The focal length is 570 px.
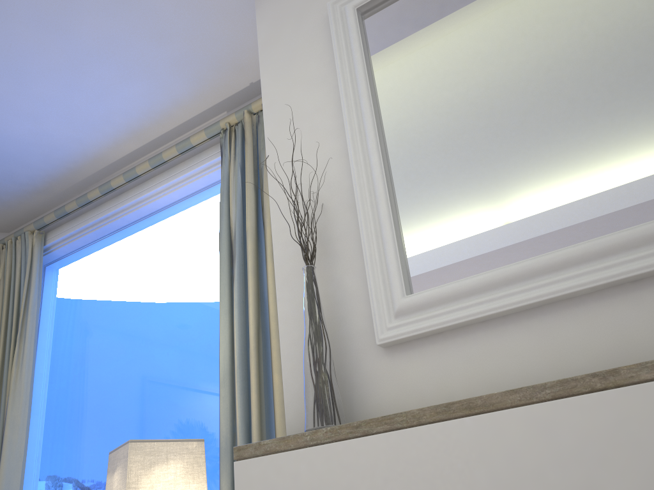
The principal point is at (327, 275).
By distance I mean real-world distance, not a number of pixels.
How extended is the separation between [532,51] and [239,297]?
1079 millimetres

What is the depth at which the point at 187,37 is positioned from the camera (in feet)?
6.18

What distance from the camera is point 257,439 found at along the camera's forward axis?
1.56 m

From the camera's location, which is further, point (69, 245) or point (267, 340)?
point (69, 245)

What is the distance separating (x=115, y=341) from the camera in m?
2.30

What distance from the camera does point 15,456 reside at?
2235 mm

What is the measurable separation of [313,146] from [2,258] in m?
1.99

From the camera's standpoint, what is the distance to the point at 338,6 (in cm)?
146

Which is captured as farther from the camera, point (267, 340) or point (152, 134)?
point (152, 134)

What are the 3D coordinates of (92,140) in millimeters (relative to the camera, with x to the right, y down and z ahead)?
(-953, -549, 2304)

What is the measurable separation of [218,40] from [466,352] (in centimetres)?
142

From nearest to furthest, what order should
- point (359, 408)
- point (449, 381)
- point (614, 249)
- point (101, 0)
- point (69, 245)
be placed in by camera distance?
1. point (614, 249)
2. point (449, 381)
3. point (359, 408)
4. point (101, 0)
5. point (69, 245)

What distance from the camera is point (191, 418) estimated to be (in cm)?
196

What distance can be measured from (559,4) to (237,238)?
1.14m

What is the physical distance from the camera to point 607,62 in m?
1.05

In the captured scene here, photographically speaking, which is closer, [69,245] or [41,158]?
[41,158]

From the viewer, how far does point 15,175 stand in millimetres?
2459

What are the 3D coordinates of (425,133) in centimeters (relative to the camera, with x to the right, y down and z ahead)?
(21, -31, 122)

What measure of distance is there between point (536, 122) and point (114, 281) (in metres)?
1.90

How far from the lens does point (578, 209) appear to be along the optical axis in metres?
1.00

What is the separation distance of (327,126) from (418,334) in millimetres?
601

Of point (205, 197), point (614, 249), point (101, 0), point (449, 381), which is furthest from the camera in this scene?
point (205, 197)

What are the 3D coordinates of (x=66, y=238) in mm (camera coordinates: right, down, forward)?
(-1193, -170, 2593)
